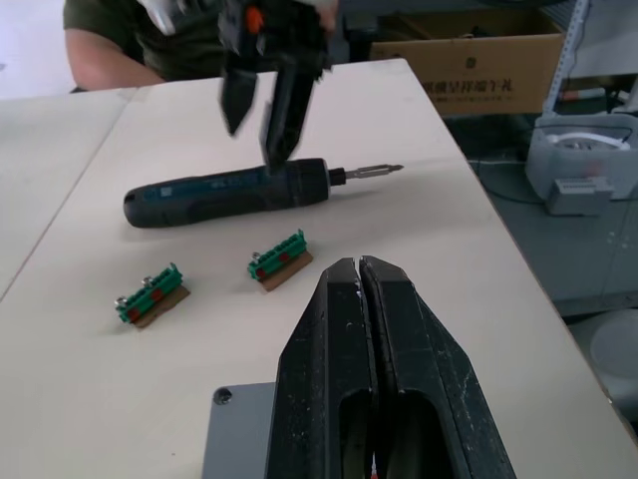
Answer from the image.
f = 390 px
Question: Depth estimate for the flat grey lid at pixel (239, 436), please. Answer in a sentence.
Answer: It's roughly 0.156 m from the lens.

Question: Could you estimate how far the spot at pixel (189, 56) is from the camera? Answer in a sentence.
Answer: The depth is 0.705 m.

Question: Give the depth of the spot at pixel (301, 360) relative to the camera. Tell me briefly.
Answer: Estimated at 0.064 m.

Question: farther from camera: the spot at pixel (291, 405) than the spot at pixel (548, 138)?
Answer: no

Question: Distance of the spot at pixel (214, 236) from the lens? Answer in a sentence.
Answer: The spot at pixel (214, 236) sits about 0.333 m away.

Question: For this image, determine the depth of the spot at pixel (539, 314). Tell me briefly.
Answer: Maybe 0.250 m.

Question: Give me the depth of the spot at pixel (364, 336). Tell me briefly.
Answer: Maybe 0.065 m.

